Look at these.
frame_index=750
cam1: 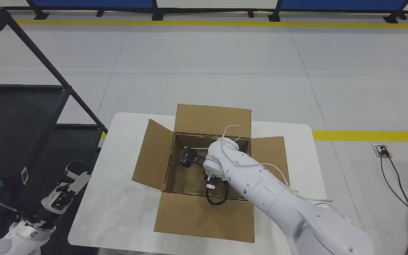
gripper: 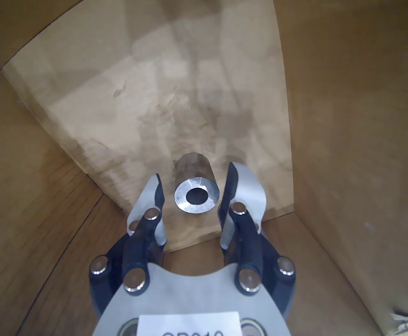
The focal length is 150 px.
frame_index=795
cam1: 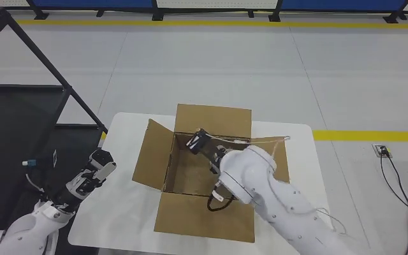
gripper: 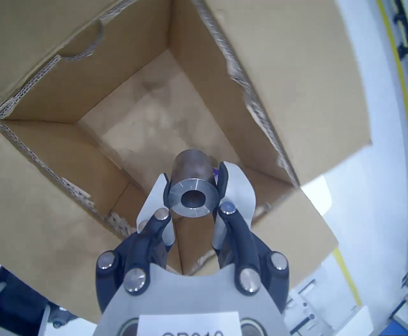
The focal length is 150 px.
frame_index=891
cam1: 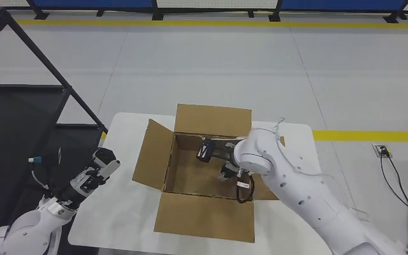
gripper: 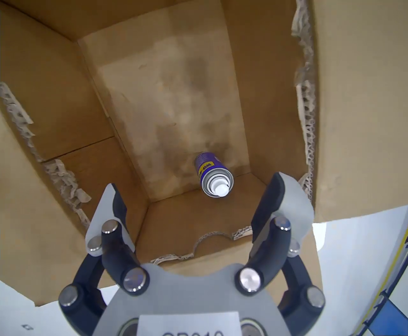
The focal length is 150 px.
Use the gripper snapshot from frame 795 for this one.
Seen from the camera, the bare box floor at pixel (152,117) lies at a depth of 31 cm.
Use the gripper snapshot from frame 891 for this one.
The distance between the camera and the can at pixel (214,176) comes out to 19 cm.
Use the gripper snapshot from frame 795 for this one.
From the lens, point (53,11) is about 12 cm away.
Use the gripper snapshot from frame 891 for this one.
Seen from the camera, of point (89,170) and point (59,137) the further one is point (89,170).
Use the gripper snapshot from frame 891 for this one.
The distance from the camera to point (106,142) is 23 cm.
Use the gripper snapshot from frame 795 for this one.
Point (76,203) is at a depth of 17 cm.
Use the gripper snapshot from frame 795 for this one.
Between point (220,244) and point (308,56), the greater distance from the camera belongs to point (308,56).
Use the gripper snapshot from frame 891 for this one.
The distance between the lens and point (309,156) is 14 cm.
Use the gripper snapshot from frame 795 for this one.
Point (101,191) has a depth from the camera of 22 cm.
